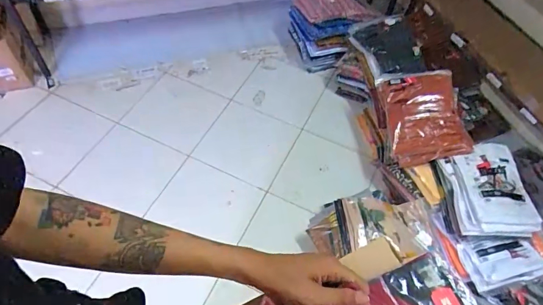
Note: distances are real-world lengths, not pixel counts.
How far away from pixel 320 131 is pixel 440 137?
0.565 metres

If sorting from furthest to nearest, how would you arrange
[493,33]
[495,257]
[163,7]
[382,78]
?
[163,7]
[493,33]
[382,78]
[495,257]

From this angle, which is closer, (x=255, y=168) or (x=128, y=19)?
(x=255, y=168)

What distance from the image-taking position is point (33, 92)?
1993 millimetres

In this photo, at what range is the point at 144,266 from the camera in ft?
1.354

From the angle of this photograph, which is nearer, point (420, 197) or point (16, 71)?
point (420, 197)

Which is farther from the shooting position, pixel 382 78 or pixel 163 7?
pixel 163 7

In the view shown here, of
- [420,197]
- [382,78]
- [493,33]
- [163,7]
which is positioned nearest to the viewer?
[420,197]

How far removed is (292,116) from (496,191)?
3.137 ft

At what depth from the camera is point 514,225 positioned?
1342 millimetres

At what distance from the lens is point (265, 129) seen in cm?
189.0

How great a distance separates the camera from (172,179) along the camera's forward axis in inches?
69.26

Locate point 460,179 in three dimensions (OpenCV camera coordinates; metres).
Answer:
(0.697, 0.098, 1.406)

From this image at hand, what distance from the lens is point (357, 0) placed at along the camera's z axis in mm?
2081

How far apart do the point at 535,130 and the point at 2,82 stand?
8.689ft

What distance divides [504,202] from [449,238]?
0.229 metres

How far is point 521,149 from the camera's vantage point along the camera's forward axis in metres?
1.885

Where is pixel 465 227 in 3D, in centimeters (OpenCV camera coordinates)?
(67.4, 26.0, 132.5)

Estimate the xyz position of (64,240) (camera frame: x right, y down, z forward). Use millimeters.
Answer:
(-203, 87, 374)

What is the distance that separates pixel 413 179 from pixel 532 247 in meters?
0.459

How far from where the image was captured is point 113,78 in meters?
2.024

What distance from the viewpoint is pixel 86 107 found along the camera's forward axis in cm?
198.7

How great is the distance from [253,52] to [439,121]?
3.462ft
